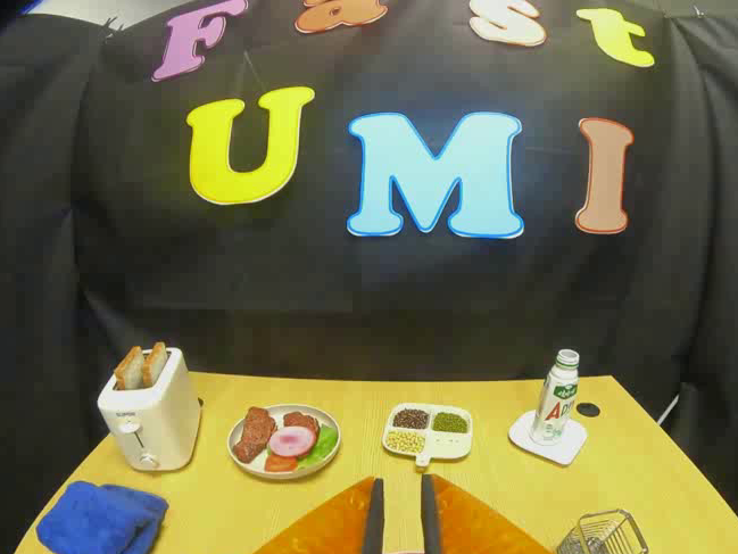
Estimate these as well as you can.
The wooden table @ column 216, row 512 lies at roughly 37.8 cm from the camera.
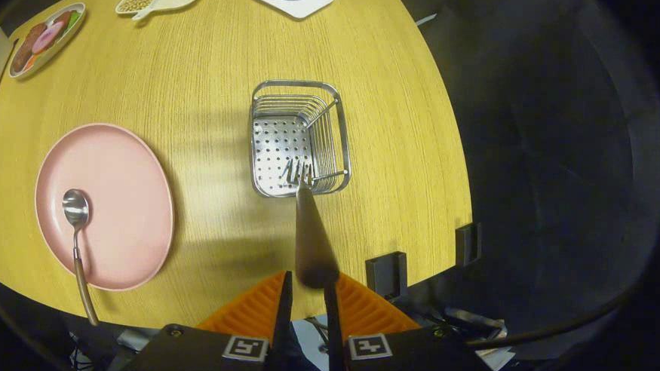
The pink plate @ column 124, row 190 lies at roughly 20.0 cm from the camera.
